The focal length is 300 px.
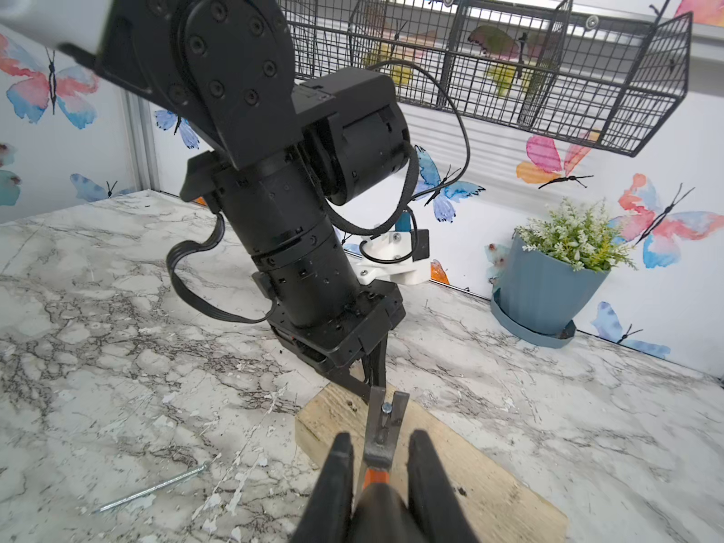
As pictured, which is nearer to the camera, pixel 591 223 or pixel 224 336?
pixel 224 336

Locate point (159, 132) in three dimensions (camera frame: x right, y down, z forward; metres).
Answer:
(-0.432, -0.277, 0.664)

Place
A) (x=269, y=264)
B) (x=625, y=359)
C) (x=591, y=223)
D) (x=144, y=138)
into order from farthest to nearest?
(x=144, y=138)
(x=625, y=359)
(x=591, y=223)
(x=269, y=264)

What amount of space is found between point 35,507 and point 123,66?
273 mm

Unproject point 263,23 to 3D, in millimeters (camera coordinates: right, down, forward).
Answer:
(-38, -88, 117)

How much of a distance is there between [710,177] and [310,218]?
57.9 centimetres

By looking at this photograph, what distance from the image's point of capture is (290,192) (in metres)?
0.17

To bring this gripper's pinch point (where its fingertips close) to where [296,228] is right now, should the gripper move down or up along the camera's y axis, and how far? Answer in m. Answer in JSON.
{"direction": "up", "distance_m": 0.073}

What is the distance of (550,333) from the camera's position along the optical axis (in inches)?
17.97

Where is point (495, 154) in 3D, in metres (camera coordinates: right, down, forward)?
(0.222, -0.180, 0.494)

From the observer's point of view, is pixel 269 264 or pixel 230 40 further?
pixel 269 264

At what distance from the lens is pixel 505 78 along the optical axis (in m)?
0.45

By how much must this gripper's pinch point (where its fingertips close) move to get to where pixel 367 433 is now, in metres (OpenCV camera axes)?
(-0.002, -0.005, -0.005)

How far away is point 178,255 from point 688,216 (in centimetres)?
65.0

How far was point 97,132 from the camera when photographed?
0.60m

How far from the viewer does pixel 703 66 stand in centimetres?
37.0

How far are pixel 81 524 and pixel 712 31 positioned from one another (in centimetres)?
72.3

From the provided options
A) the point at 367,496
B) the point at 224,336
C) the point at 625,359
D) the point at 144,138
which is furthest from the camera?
the point at 144,138

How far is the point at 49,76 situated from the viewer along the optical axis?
52.1 cm

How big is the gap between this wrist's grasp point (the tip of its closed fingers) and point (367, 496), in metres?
0.03

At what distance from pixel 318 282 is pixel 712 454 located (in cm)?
49.5

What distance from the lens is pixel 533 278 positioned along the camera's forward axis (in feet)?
1.42

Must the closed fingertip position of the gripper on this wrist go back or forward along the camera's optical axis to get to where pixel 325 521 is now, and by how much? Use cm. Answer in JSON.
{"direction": "back", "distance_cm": 4.1}

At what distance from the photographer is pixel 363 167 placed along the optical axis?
0.19 meters

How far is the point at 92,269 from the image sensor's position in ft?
1.38

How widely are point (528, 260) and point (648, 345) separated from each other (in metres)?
0.30
